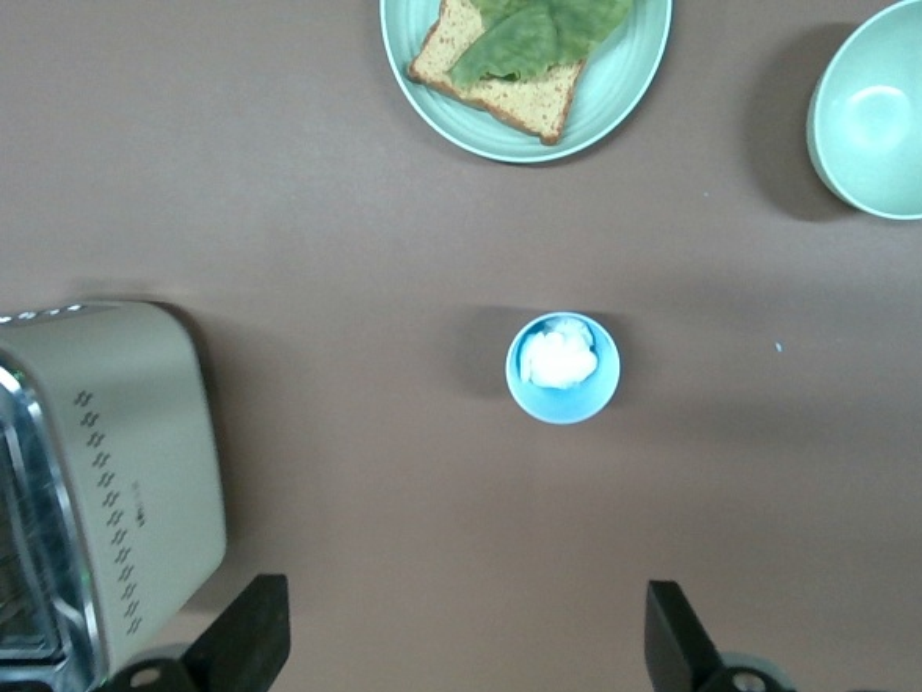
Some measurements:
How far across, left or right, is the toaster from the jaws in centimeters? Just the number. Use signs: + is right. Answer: -24.0
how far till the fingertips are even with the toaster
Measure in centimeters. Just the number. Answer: 21.4
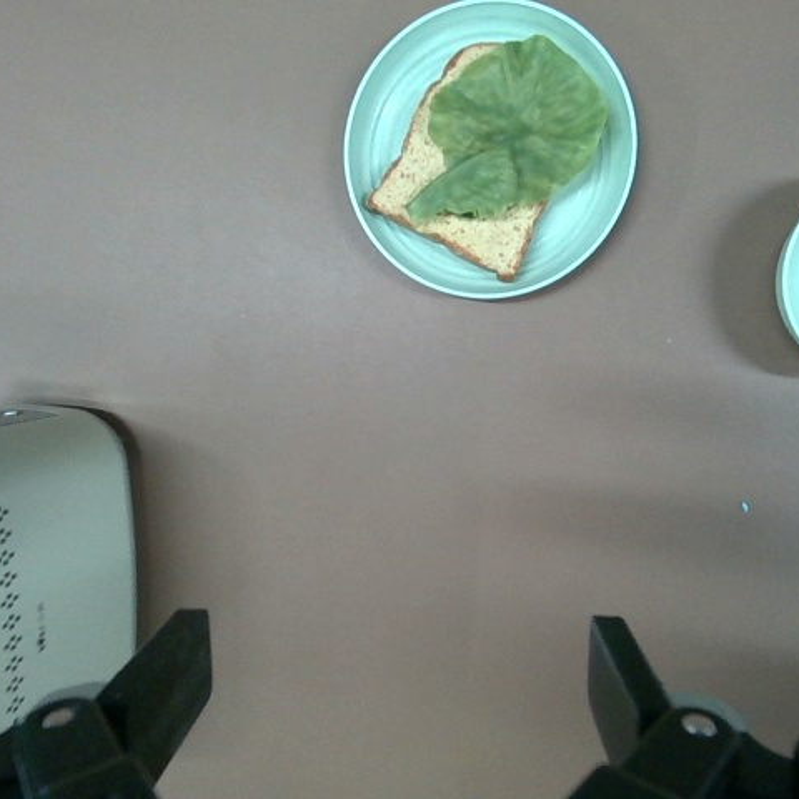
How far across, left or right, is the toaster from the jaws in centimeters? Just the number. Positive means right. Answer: -24.5
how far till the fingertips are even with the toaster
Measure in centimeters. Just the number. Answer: 22.0
